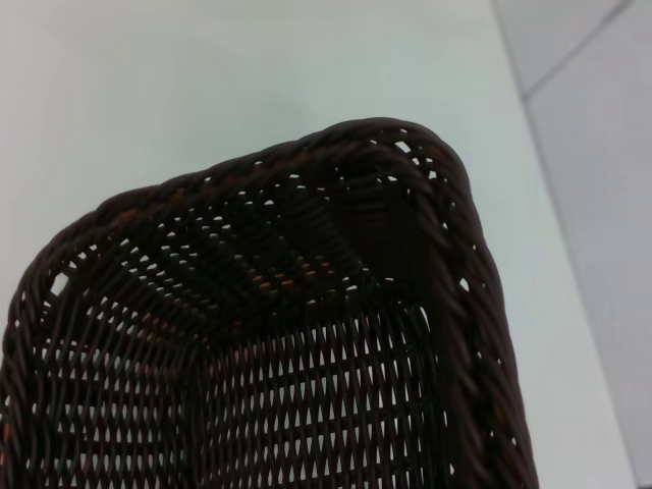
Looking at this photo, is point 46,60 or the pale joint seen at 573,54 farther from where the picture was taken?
the pale joint seen at 573,54

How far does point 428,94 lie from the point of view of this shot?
~56.8 cm

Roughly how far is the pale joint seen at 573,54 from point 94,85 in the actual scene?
~43.8 cm

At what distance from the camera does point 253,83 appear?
~46.7 cm

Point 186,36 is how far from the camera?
~45.8 cm

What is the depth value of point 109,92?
~41.0 cm

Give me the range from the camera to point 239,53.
~47.4 cm

